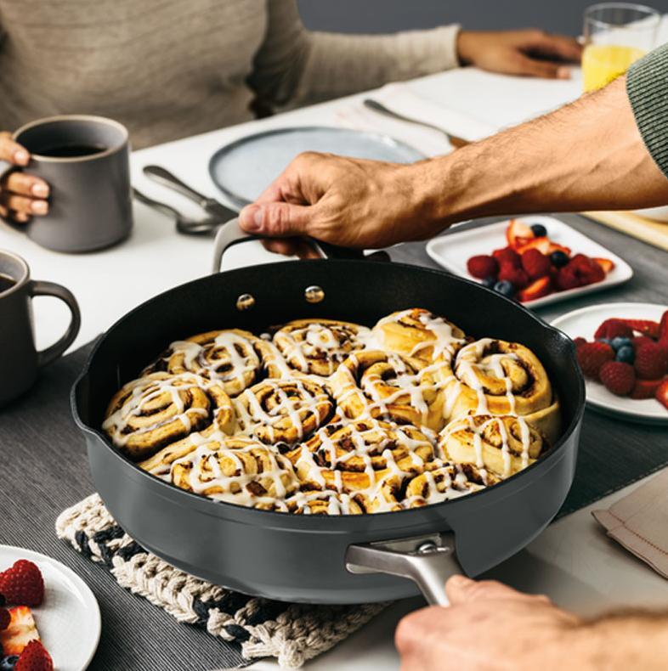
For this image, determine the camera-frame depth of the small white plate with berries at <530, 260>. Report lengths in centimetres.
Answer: 113.3 centimetres or so.
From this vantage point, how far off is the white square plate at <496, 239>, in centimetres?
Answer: Maybe 121.3 centimetres.
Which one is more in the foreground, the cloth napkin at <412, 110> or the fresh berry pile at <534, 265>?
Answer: The fresh berry pile sits closer.
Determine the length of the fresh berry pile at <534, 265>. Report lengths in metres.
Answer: It measures roughly 0.111 metres.
